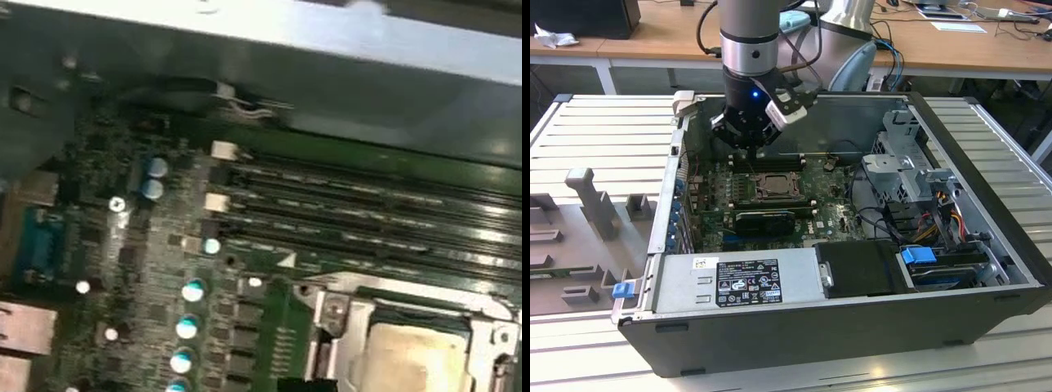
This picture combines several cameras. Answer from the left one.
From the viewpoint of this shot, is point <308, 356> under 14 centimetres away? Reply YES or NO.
NO
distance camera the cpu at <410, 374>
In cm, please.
Around 21.5 centimetres
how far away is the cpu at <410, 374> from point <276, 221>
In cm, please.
Around 8.1 centimetres
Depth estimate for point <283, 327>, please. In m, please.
Around 0.224 metres
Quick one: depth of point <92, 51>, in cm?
Around 15.0 centimetres
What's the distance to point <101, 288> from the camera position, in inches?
Around 8.9 inches
